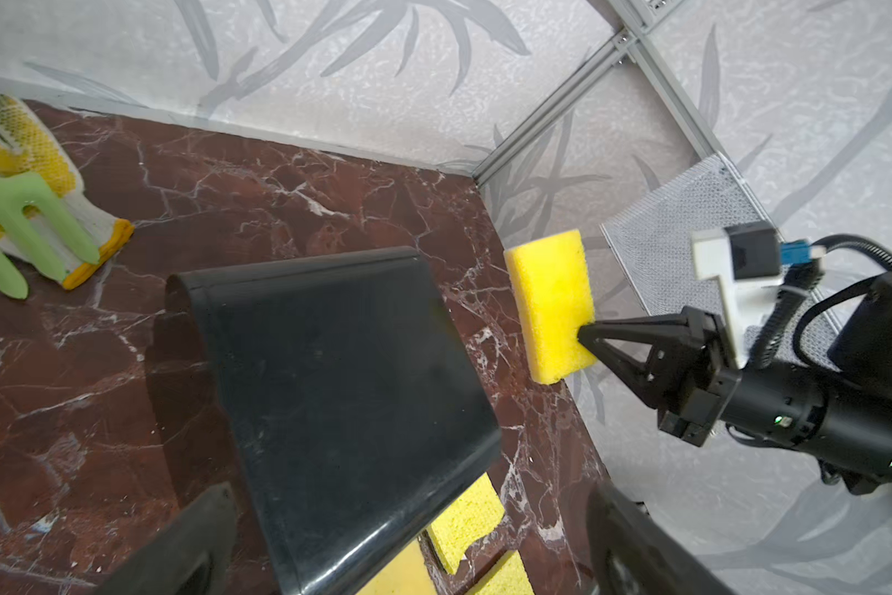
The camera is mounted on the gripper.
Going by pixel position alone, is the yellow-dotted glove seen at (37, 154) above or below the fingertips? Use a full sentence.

In the photo, the yellow-dotted glove seen at (37, 154) is above the fingertips.

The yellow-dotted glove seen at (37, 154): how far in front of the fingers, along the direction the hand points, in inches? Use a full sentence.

Counting only the direction the gripper points, the yellow-dotted glove seen at (37, 154) is ahead of the jaw tips by 11.3 inches.

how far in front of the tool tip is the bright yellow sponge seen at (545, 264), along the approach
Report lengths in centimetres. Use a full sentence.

The approach depth from the fingertips to the bright yellow sponge seen at (545, 264) is about 23.3 centimetres.

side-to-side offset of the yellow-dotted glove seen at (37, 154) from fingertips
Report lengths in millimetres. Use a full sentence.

Centering the tool tip on the yellow-dotted glove seen at (37, 154) calls for a sideways translation of 332 millimetres left.

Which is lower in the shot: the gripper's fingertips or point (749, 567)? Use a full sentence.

Point (749, 567) is lower in the shot.

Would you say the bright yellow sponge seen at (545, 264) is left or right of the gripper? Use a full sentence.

With respect to the fingers, the bright yellow sponge seen at (545, 264) is located on the right.

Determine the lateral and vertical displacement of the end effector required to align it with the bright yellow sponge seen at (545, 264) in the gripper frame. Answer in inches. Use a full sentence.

The alignment correction needed for the bright yellow sponge seen at (545, 264) in the tool frame is 4.7 inches right and 1.4 inches down.

